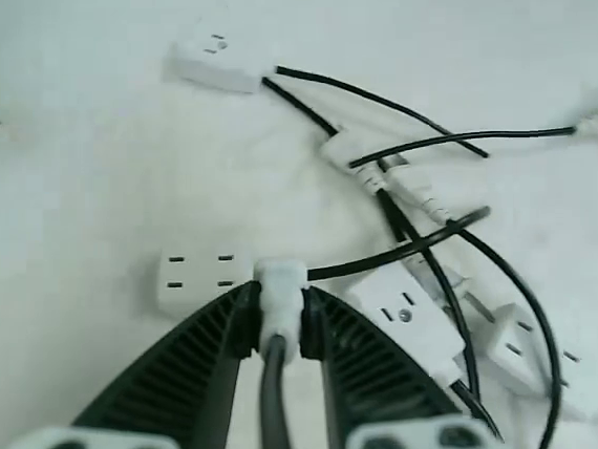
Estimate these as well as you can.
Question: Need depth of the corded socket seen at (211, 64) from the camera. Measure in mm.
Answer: 263 millimeters.

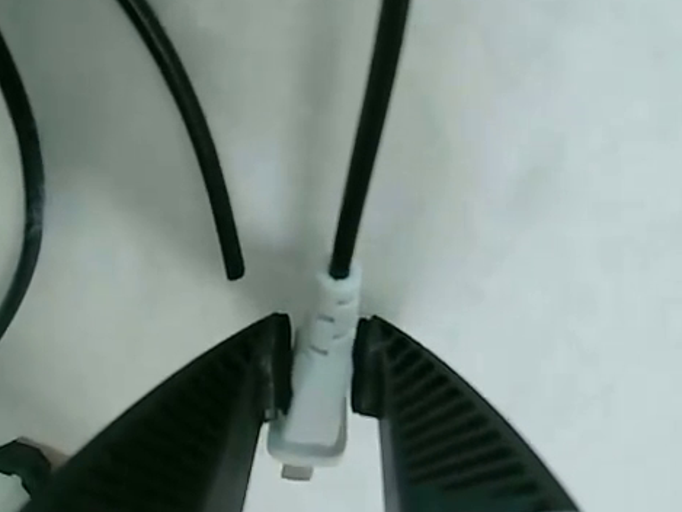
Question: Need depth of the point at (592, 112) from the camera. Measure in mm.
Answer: 92 millimeters.

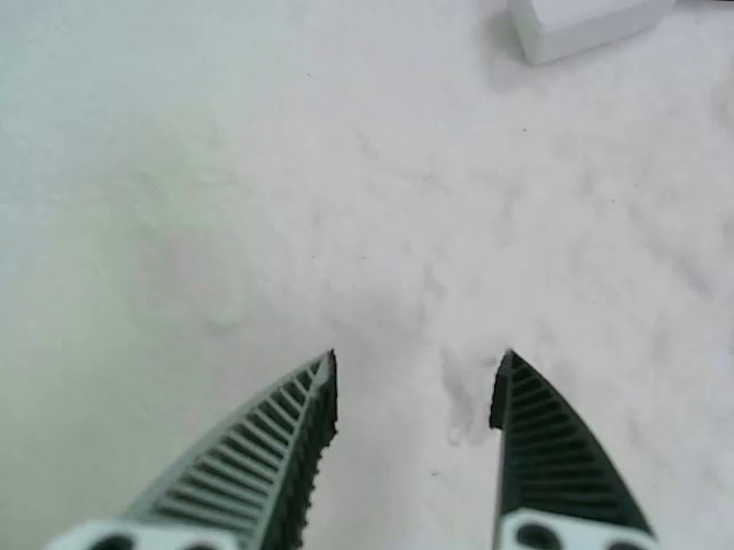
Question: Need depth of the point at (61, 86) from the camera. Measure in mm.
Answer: 223 millimeters.

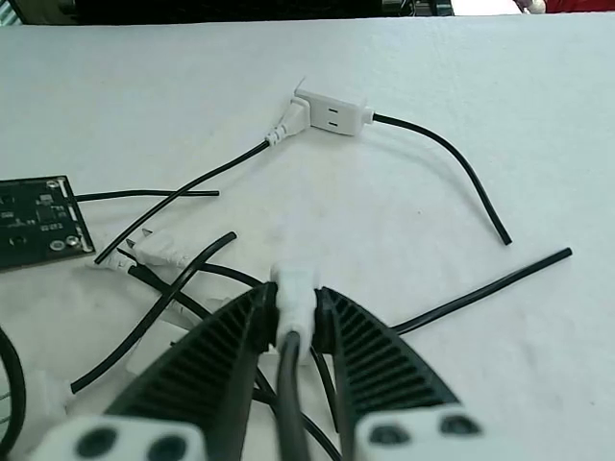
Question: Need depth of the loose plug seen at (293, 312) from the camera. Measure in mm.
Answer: 124 millimeters.

